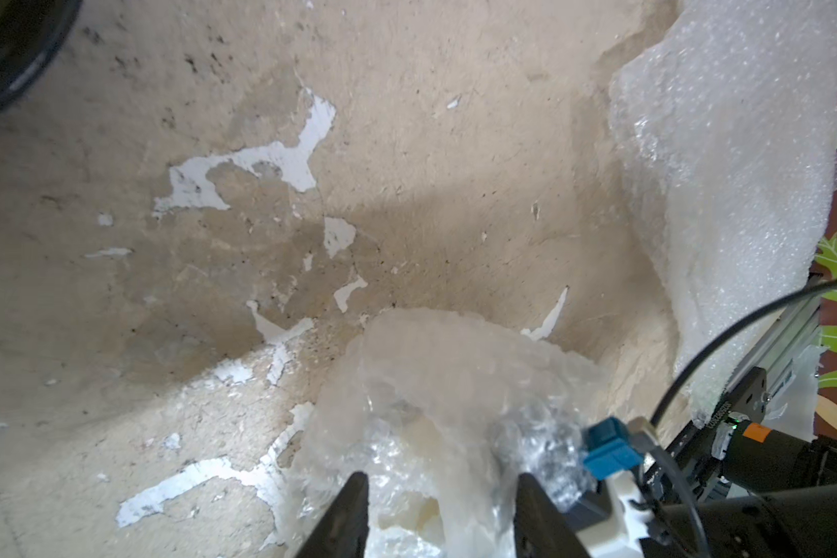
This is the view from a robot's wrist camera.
- how much left or right till im lined up with the bubble wrap @ (x=726, y=100)
In meters, please.
- My estimate is 0.225 meters to the right.
- How big a vertical shift, in the end effector's frame, aims the gripper at the bubble wrap @ (x=726, y=100) in meters?
- Roughly 0.099 meters up.
- How far in front of the tool tip does the bubble wrap @ (x=726, y=100) sit along the approach axis, ignoring sideways offset in meters?
- Looks like 0.244 meters.
